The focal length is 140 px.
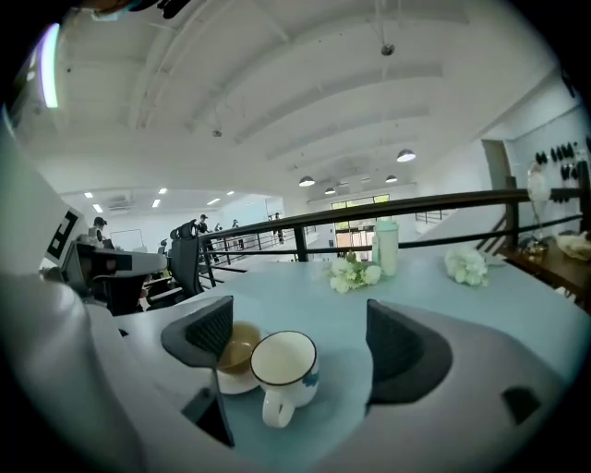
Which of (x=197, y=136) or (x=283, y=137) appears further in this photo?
(x=283, y=137)

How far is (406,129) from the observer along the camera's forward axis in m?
2.921

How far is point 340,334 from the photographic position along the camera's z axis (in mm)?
239

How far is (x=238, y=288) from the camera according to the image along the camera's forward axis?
1.764 feet

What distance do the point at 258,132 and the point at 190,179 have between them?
2158mm

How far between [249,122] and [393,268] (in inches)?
161.98

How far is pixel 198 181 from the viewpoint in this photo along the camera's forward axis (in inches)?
117.58

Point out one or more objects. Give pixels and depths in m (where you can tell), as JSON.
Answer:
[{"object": "bowl", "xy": [239, 356], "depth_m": 0.210}, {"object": "mug", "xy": [284, 365]}]

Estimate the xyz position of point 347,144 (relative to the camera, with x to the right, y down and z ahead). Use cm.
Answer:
(168.2, -294.7, 401.2)

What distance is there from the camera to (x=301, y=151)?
4377mm

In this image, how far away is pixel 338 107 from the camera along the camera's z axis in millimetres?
2620

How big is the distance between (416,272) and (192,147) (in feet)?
14.091

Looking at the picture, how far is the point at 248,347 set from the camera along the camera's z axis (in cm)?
22.9

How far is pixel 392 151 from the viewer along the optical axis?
3957mm

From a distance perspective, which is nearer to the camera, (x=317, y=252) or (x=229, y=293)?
(x=229, y=293)

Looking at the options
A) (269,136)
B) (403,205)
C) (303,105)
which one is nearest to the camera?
(403,205)

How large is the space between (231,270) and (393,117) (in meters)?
4.946

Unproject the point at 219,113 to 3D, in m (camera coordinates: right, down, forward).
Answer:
(-1.702, -2.663, 2.274)
